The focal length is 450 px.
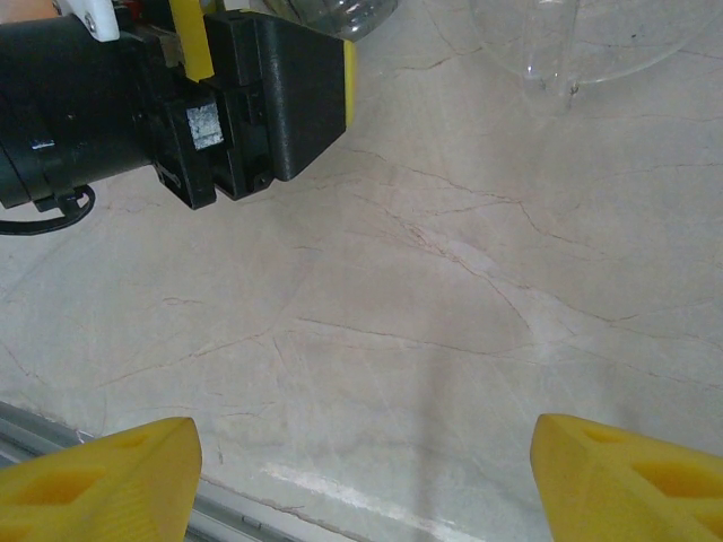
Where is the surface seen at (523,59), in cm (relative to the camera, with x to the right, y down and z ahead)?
(8.0, -10.2, 21.0)

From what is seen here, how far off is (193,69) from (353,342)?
0.134 meters

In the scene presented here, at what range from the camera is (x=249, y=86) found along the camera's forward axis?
6.06 inches

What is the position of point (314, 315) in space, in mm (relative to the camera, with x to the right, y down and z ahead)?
(-21, 22, 229)

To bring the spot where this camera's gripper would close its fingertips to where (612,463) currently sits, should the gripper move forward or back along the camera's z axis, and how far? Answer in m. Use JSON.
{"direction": "back", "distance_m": 0.024}

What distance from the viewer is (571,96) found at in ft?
0.649

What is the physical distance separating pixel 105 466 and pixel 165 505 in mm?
15

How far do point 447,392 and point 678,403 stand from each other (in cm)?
8.4

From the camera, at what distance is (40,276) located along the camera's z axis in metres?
0.335

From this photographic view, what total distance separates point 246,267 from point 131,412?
116 millimetres

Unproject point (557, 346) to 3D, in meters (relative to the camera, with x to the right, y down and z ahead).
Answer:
(0.082, 0.030, 0.179)

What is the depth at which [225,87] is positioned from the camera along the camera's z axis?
15.2 centimetres

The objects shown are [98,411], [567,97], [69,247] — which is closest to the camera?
[567,97]

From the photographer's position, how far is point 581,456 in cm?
7.4

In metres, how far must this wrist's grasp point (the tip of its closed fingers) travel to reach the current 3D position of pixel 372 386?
0.117

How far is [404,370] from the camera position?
203mm

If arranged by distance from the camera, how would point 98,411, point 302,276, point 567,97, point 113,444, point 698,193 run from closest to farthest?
point 113,444 < point 698,193 < point 567,97 < point 302,276 < point 98,411

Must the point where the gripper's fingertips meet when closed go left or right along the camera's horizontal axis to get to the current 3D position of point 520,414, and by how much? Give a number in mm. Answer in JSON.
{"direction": "right", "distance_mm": 65}

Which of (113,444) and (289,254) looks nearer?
(113,444)

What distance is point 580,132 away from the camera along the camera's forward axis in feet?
0.633

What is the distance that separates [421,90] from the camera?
0.230 meters

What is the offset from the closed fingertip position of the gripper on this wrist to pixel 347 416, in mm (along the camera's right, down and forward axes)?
(-6, 33, 118)

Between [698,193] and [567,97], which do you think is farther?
[567,97]

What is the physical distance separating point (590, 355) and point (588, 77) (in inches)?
4.81

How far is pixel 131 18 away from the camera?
0.493 feet

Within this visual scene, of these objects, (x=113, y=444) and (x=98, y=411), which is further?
(x=98, y=411)

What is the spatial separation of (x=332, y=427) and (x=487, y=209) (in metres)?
0.126
